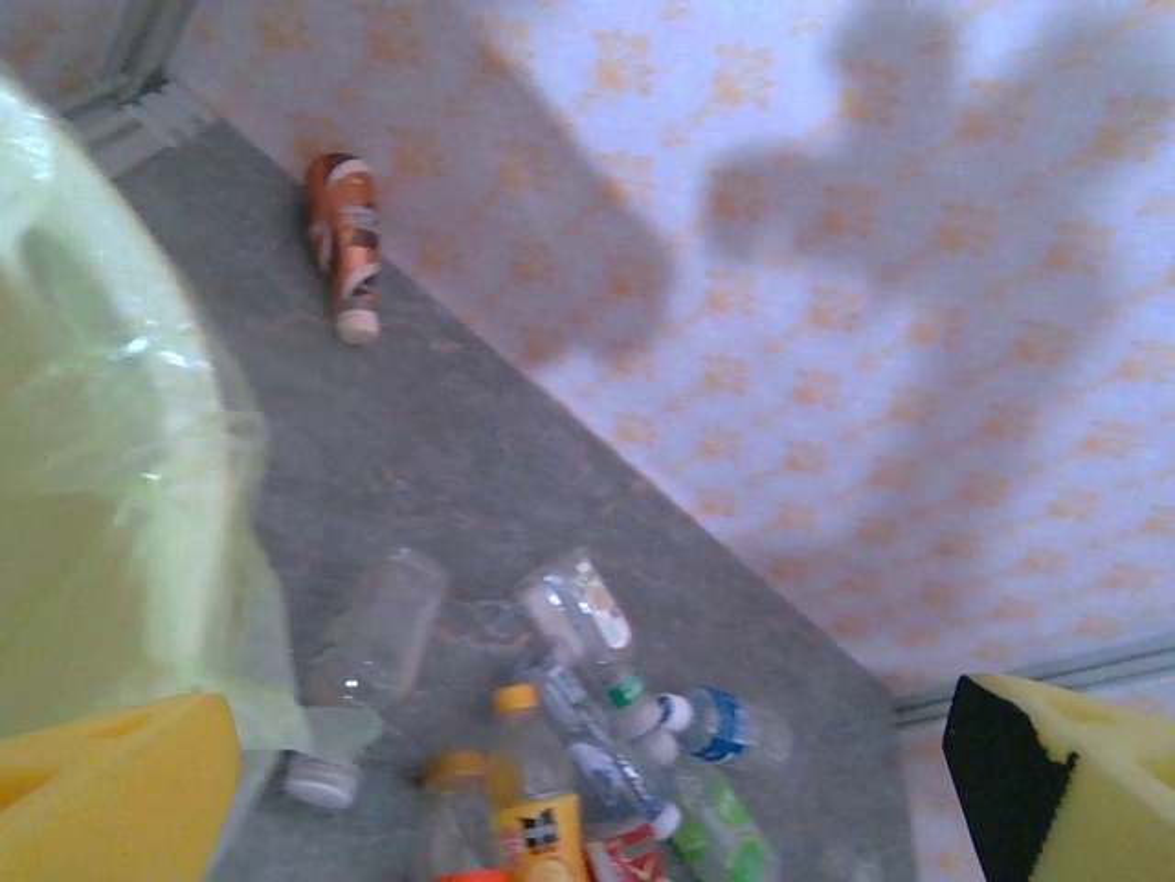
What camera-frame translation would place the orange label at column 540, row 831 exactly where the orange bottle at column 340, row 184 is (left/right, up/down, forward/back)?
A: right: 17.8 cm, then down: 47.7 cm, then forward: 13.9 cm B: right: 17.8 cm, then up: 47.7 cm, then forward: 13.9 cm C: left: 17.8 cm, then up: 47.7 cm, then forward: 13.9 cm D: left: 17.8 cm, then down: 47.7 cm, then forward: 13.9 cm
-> C
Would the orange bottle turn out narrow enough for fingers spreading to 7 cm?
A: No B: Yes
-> B
